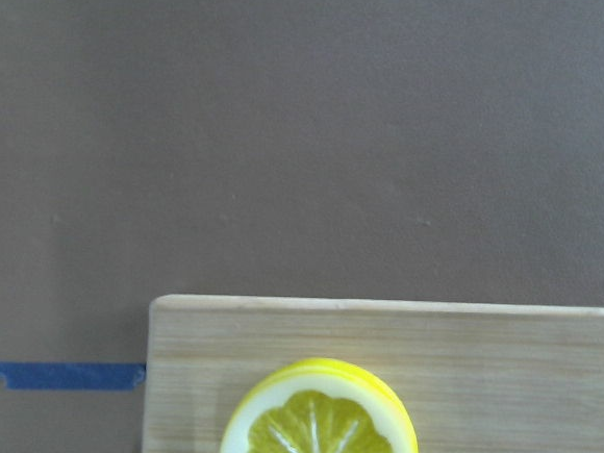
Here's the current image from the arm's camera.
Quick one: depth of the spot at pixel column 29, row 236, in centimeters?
19.0
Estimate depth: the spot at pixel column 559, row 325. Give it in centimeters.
15.8
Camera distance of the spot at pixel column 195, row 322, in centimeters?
16.5
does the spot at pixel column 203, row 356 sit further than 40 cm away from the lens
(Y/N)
N
